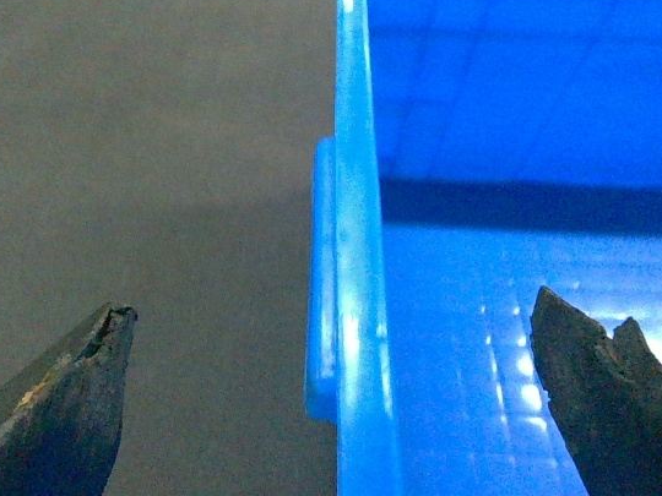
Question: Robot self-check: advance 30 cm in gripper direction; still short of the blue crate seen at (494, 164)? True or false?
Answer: false

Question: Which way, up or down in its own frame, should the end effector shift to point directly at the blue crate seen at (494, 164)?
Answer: Move down.

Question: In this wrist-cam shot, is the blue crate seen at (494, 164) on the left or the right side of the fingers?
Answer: It's right for the blue crate seen at (494, 164).

